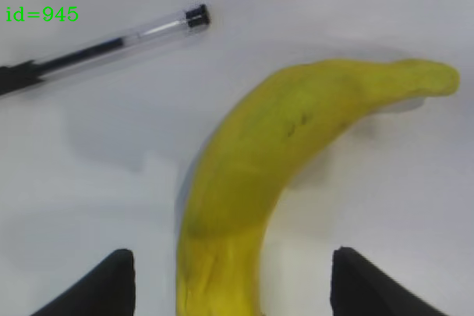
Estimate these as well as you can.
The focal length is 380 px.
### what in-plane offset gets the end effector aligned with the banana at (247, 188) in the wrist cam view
0.6 centimeters right and 1.9 centimeters up

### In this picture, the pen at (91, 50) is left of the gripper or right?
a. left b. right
a.

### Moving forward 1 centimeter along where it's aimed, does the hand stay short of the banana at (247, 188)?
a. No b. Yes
b.

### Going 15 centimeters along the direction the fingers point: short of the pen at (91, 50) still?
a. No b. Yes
a.

